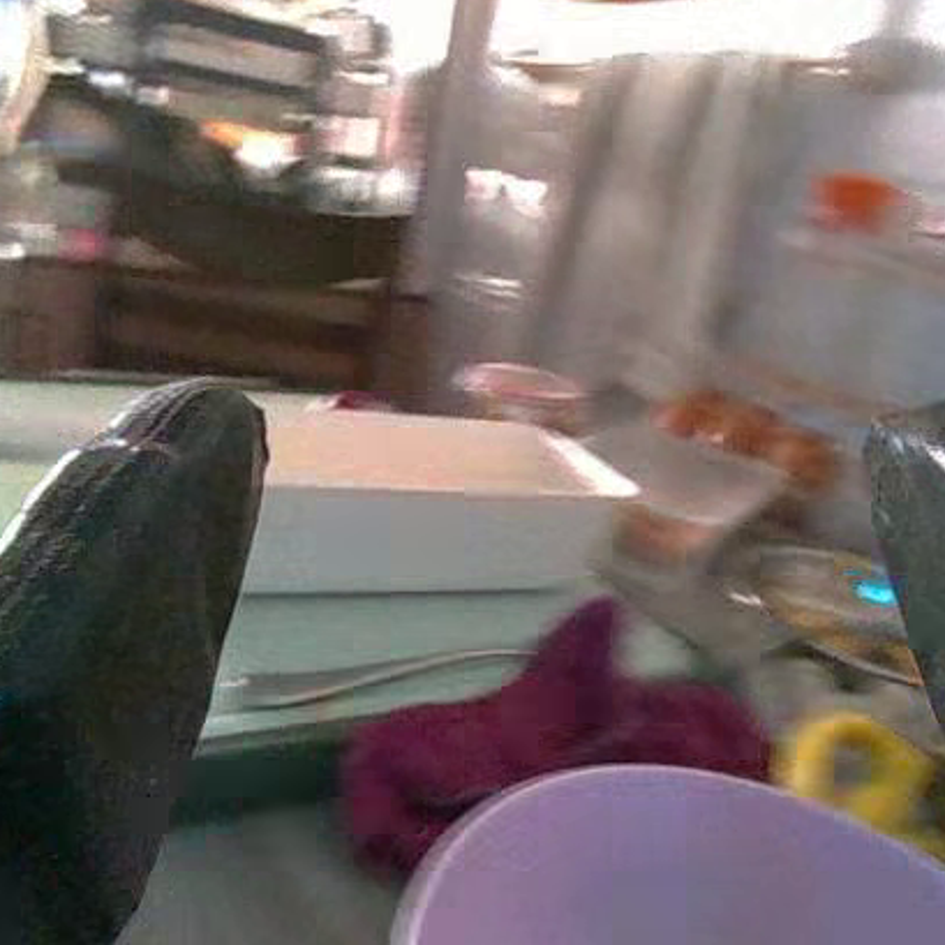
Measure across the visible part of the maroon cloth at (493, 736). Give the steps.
Real span ~ 12.4 cm
Endpoints: (342, 775), (703, 683)
Span in pixels = sqrt((703 - 342)**2 + (775 - 683)**2) = 373 px
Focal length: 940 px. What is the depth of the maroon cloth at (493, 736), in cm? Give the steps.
Depth = focal length * real span / span in pixels = 940 * 12.4 / 373 = 31.2 cm
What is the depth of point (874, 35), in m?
0.80
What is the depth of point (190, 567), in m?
0.08
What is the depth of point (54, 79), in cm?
114.3
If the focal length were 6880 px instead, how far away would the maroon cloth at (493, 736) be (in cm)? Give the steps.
Depth = focal length * real span / span in pixels = 6880 * 12.4 / 373 = 228.7 cm
